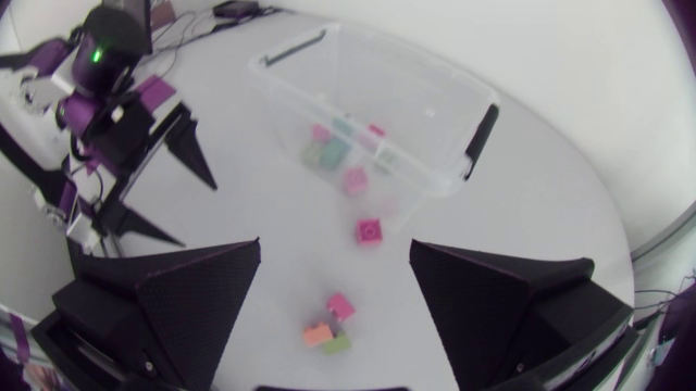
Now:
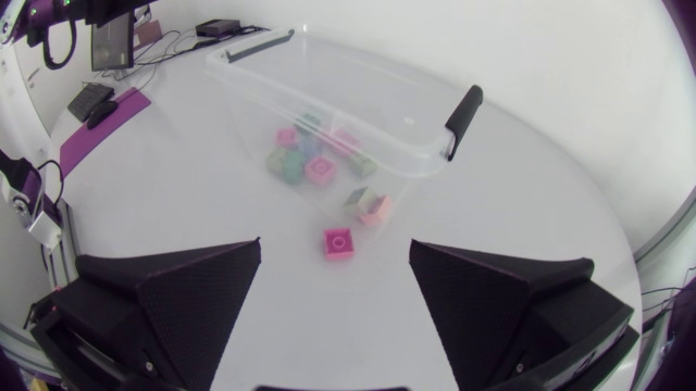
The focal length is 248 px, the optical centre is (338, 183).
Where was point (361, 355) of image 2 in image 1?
[384, 326]
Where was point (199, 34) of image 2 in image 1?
[217, 15]
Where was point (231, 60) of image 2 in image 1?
[267, 65]
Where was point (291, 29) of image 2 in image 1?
[324, 29]
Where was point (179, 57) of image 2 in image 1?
[199, 41]
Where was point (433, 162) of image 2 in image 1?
[452, 185]
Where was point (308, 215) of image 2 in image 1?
[341, 205]
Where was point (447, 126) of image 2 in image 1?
[466, 152]
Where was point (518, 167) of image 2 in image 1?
[528, 163]
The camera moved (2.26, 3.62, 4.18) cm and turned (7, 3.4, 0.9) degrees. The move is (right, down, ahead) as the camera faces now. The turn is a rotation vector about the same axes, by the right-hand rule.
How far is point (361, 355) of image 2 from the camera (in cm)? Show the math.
Match in image 1: (384, 326)
Lens distortion: too large to triangulate
Estimated depth ≈ 21.0 cm
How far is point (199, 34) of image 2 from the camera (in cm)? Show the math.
Match in image 1: (217, 15)
Lens distortion: too large to triangulate
Estimated depth ≈ 89.0 cm
